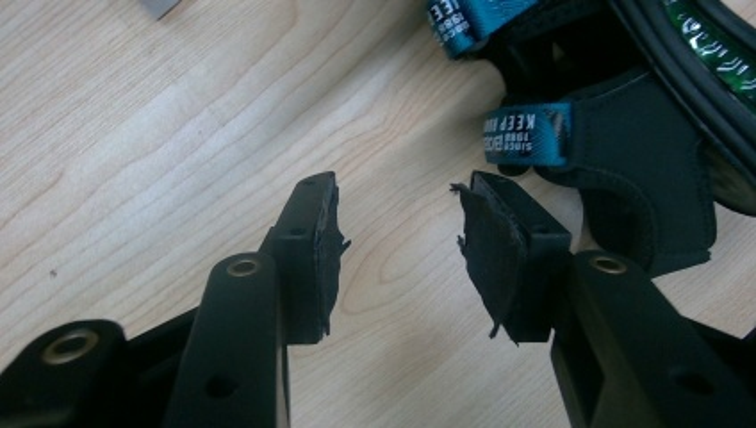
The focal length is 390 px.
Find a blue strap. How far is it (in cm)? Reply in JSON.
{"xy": [528, 129], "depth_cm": 12.4}
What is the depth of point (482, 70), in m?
0.181
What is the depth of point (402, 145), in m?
0.178
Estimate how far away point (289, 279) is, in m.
0.083
